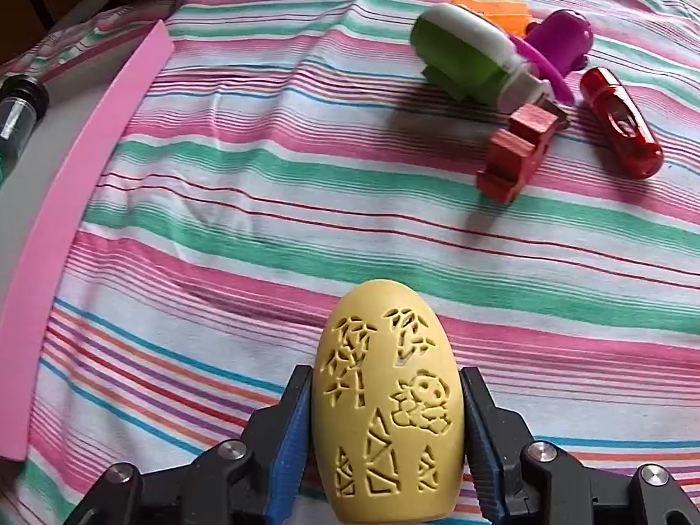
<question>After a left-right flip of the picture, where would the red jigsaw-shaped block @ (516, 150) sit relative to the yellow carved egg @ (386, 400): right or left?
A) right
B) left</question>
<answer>B) left</answer>
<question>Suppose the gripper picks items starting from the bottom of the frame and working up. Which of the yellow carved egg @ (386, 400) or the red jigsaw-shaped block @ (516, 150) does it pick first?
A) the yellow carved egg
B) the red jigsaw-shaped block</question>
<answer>A) the yellow carved egg</answer>
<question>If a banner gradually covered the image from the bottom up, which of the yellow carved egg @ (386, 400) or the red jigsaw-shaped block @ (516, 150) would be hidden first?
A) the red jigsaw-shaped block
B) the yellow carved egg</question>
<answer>B) the yellow carved egg</answer>
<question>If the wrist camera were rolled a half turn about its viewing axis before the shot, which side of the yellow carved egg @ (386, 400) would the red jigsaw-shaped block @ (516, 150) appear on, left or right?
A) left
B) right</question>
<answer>A) left</answer>
